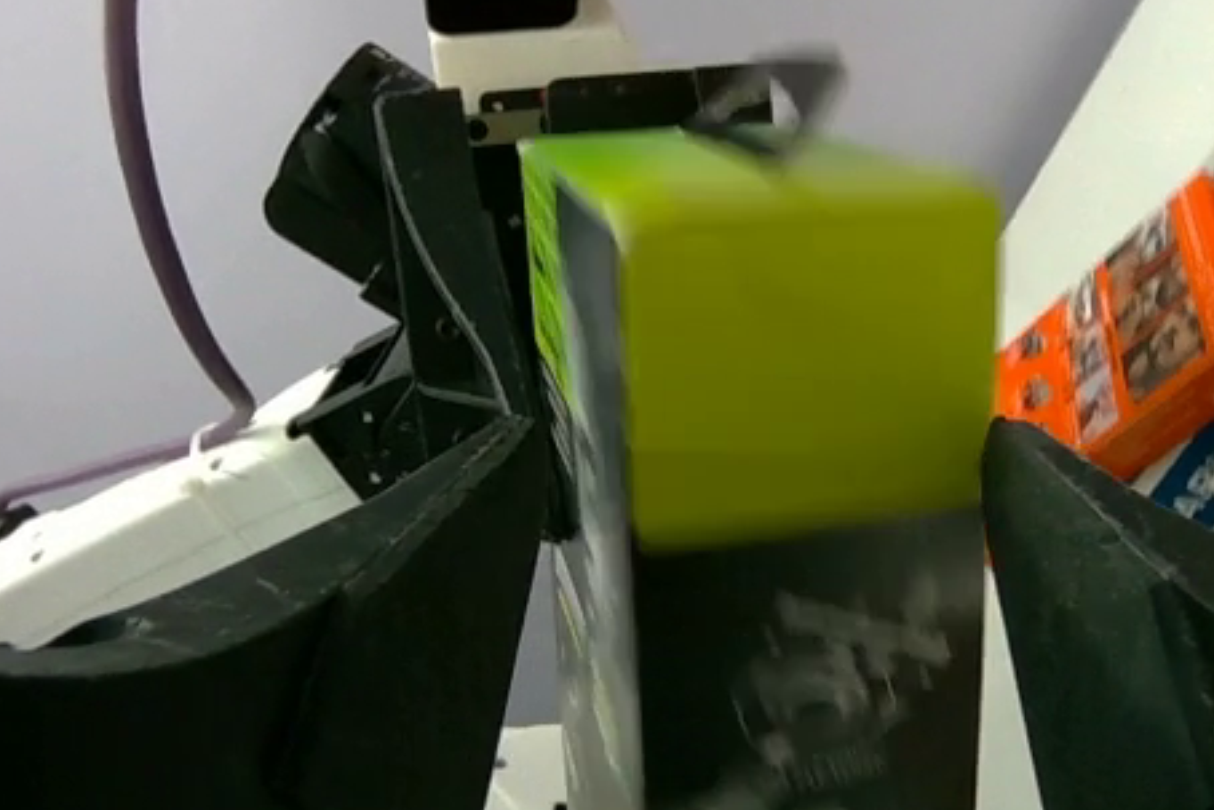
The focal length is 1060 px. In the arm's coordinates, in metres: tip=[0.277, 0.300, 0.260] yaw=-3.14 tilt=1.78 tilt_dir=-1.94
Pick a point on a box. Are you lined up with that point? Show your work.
Box: pixel (766, 335)
Spot straight below the gripper: (744, 423)
Gap right in the image ≈ 0.017 m
Gap up in the image ≈ -0.008 m, ignoring height (the point only appears above the landing spot because of the viewpoint)
Image right, in the arm's axes = (cos(yaw), sin(yaw)) = (cos(-3.14), sin(-3.14)) = (-1.000, -0.002)
Image up, in the arm's axes = (-sin(yaw), cos(yaw)) = (0.002, -1.000)
Move = gap right · image right + gap up · image up = 0.017 · (-1.000, -0.002) + (-0.008) · (0.002, -1.000) = (-0.017, 0.008) m
Goal = tip + move = (0.277, 0.300) + (-0.017, 0.008) = (0.260, 0.308) m
Distance to move = √((-0.017)² + 0.008²) = 0.019 m
Lined up (within 0.02 m)? 0.019 < 0.02, so yes
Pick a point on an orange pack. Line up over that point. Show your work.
Orange pack: pixel (1201, 306)
Spot straight below the gripper: (744, 423)
Gap right in the image ≈ 0.007 m
Gap up in the image ≈ 0.228 m
Image right, in the arm's axes = (cos(yaw), sin(yaw)) = (cos(-3.14), sin(-3.14)) = (-1.000, -0.002)
Image up, in the arm's axes = (-sin(yaw), cos(yaw)) = (0.002, -1.000)
Move = gap right · image right + gap up · image up = 0.007 · (-1.000, -0.002) + 0.228 · (0.002, -1.000) = (-0.007, -0.228) m
Goal = tip + move = (0.277, 0.300) + (-0.007, -0.228) = (0.270, 0.072) m
Distance to move = √((-0.007)² + (-0.228)²) = 0.228 m
Lined up already (within 0.02 m)? 0.228 ≥ 0.02, so no
